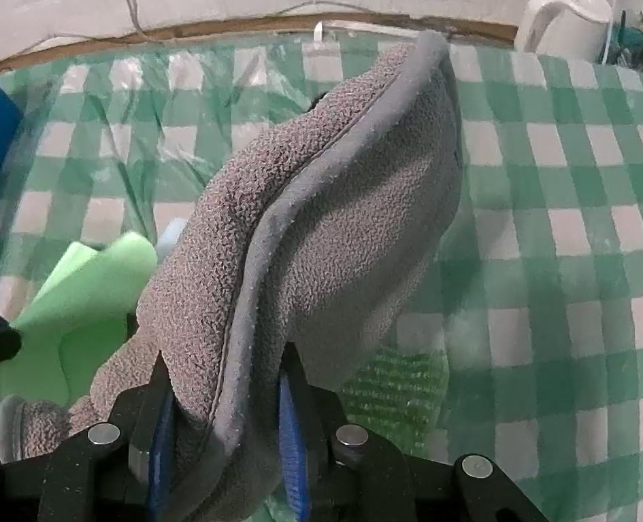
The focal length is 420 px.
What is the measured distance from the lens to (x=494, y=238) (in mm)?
269

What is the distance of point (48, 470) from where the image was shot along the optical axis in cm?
5.6

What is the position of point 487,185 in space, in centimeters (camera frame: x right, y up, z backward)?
(12.0, 5.2, -28.0)

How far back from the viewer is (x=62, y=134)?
0.285 meters

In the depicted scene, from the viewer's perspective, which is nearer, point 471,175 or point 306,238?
point 306,238

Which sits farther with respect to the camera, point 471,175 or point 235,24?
point 235,24

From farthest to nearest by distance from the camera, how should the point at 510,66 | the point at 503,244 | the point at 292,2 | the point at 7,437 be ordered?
the point at 292,2
the point at 510,66
the point at 503,244
the point at 7,437

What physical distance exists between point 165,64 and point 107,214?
5.44 inches

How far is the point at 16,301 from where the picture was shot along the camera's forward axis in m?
0.235

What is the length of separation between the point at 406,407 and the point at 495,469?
0.528 feet

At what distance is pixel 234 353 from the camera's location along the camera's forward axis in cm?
9.1

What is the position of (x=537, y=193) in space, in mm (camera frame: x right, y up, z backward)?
(161, 47, -277)

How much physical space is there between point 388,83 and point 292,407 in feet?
0.266

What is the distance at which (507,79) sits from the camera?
294mm

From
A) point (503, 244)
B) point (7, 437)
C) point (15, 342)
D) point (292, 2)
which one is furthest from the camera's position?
point (292, 2)

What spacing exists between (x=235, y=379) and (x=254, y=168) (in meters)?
0.049

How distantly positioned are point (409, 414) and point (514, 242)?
134 mm

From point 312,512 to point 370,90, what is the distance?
0.309 feet

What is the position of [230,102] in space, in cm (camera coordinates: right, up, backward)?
(-6.6, 12.2, -30.0)

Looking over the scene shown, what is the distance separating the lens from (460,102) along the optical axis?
0.294 m

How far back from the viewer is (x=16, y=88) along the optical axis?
322 millimetres

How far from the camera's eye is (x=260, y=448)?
0.103 metres

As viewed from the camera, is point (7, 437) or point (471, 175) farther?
point (471, 175)
